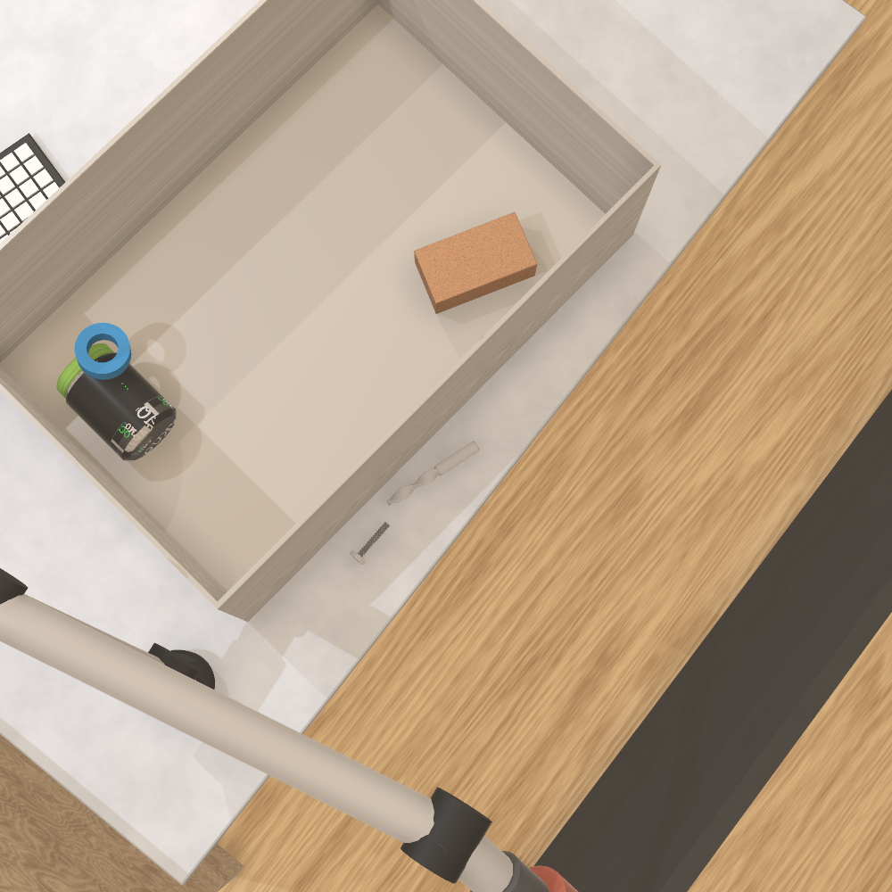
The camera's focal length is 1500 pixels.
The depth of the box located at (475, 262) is 1.62 m.
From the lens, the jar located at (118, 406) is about 1.56 m away.
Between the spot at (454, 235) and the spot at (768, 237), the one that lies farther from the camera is the spot at (768, 237).
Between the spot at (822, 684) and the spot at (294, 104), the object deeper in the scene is the spot at (294, 104).
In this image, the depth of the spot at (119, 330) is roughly 1.56 m.
